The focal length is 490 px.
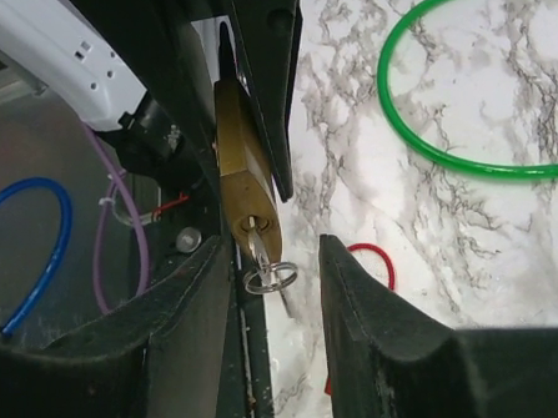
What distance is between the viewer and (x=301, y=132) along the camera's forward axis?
556mm

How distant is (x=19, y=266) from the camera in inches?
24.03

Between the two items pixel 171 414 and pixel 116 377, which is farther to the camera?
pixel 171 414

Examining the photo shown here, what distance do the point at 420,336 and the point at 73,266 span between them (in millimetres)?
574

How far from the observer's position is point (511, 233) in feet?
1.40

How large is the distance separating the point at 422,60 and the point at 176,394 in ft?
1.76

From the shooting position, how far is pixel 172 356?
0.07 metres

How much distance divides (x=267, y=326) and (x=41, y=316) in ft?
0.91

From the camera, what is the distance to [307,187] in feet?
1.71

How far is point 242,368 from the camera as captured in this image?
1.523ft

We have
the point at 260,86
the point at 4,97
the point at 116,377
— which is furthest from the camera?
the point at 4,97

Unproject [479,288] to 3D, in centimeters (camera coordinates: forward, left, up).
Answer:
(41.7, -17.2, -6.8)

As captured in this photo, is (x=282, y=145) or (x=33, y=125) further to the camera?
(x=33, y=125)

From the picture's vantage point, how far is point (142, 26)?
13.4 cm

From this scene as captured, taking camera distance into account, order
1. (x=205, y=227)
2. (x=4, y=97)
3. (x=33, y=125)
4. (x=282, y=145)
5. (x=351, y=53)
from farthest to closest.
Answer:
(x=4, y=97) → (x=33, y=125) → (x=351, y=53) → (x=205, y=227) → (x=282, y=145)

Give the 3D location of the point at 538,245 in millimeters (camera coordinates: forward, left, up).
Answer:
(415, -223, -31)

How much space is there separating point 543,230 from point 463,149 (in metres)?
0.11

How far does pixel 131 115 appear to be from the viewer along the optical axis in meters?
0.45

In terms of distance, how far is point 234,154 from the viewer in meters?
0.15

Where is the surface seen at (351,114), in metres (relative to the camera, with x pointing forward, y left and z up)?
(0.542, -0.081, 0.106)

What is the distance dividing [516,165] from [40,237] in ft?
1.81

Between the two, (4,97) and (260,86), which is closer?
(260,86)

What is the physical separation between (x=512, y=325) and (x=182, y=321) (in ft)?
1.25
